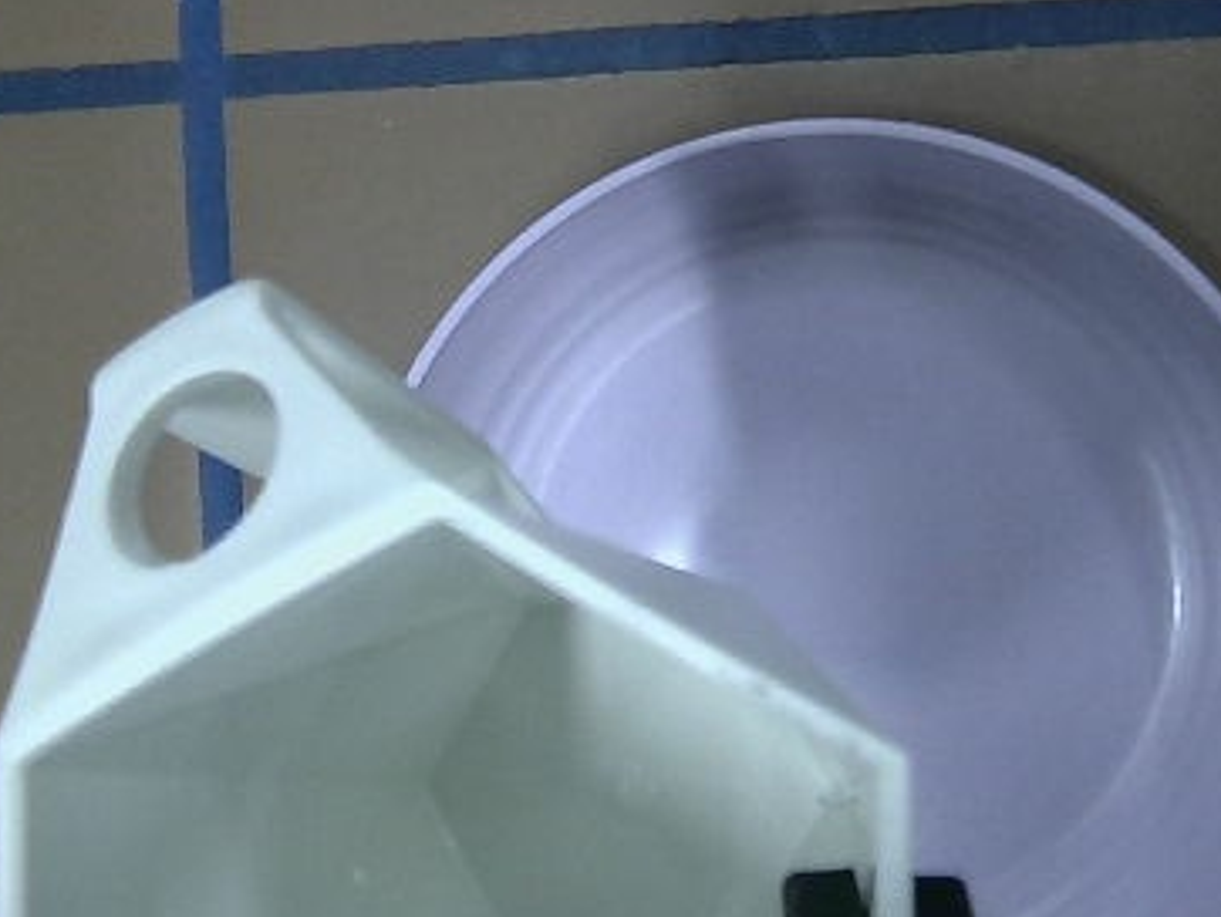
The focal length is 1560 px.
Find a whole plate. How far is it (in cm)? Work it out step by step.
Position in the image: (868, 372)
Edges: (807, 645), (1203, 279)
Size in pixels = sqrt((1203 - 807)^2 + (645 - 279)^2) = 539 px
Physical size ≈ 11.2 cm
Depth = focal length * physical size / size in pixels = 1560 * 11.2 / 539 = 32.4 cm
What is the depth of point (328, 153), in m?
0.348
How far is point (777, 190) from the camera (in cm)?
31.9
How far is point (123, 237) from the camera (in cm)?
35.4
